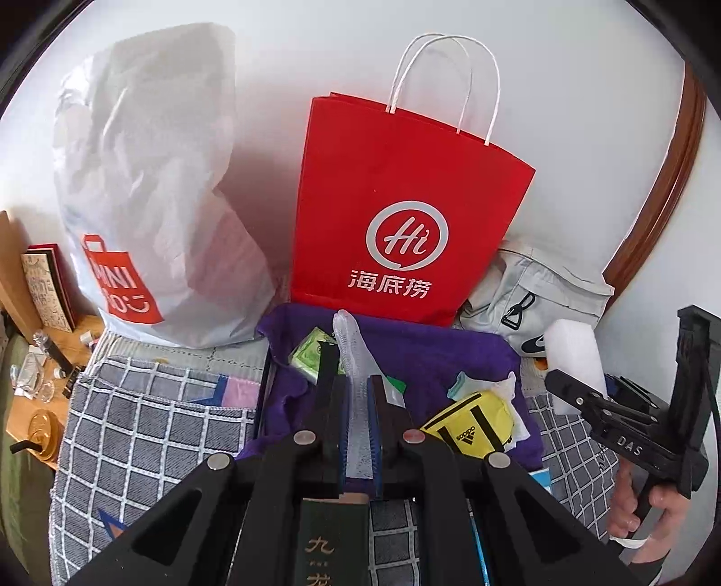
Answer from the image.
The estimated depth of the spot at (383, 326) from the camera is 35.1 cm.
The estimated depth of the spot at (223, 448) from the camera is 23.2 cm.
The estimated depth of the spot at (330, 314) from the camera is 34.0 cm.
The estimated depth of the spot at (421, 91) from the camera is 24.6 cm.
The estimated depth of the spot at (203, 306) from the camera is 23.1 cm.
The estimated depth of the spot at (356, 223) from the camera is 25.9 cm.
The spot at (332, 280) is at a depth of 31.5 cm.
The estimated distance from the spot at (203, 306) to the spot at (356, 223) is 16.6 cm.
